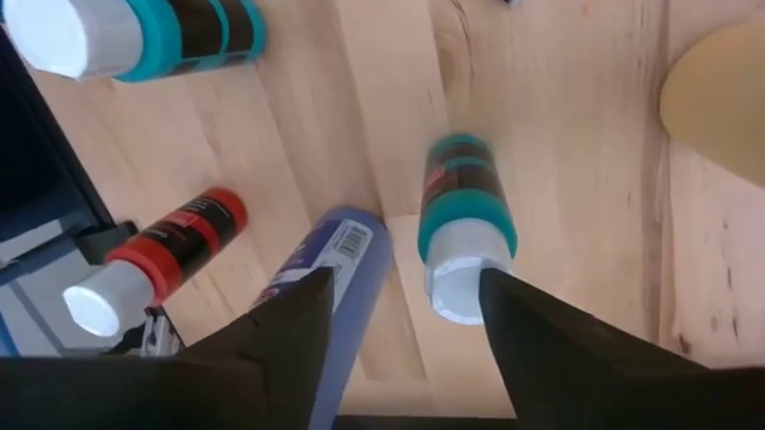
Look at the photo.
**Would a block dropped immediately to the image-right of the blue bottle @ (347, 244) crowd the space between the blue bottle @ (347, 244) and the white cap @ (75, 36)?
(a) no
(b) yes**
(a) no

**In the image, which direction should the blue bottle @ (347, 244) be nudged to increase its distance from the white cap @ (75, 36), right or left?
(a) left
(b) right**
(b) right

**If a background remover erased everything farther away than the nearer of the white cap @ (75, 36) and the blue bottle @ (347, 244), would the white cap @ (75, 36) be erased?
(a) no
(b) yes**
(a) no

